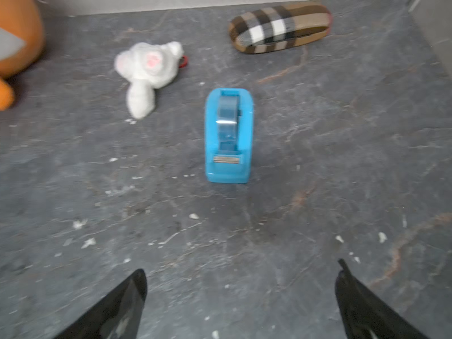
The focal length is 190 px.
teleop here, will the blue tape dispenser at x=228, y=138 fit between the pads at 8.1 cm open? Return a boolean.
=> True
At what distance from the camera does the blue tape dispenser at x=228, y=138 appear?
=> It's about 20.2 cm away.
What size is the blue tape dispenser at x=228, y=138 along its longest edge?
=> close to 10.2 cm
